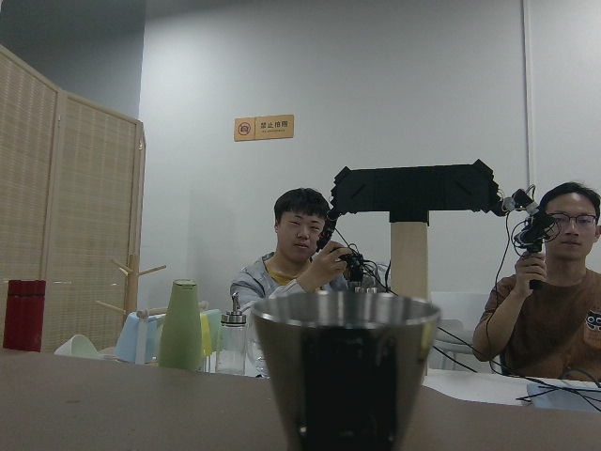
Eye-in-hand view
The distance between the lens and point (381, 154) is 256.0 centimeters.
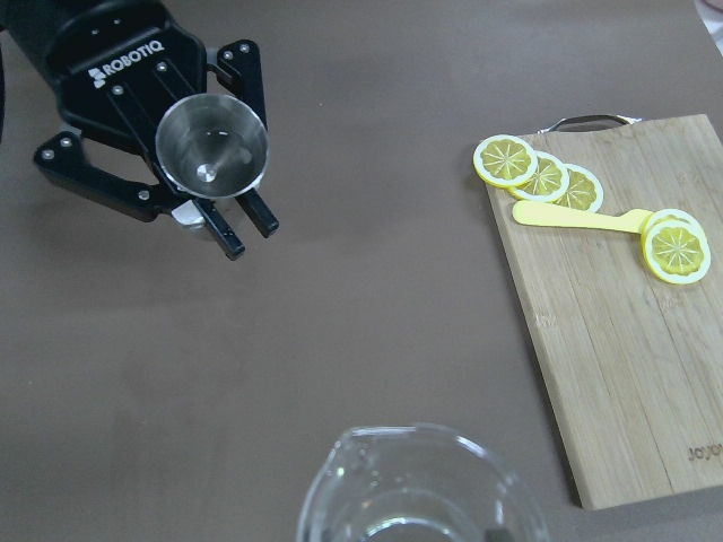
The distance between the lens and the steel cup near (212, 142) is 25.6 centimeters.
